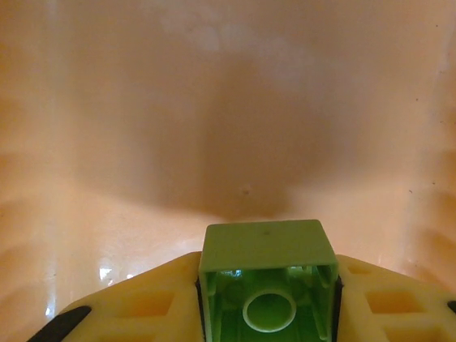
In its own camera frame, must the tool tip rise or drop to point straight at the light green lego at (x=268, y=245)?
up
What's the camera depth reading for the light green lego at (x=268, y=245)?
about 8.1 cm
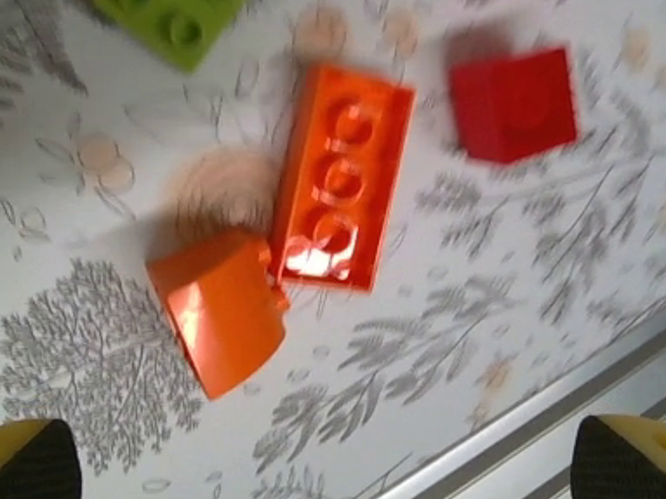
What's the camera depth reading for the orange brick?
about 19.9 cm
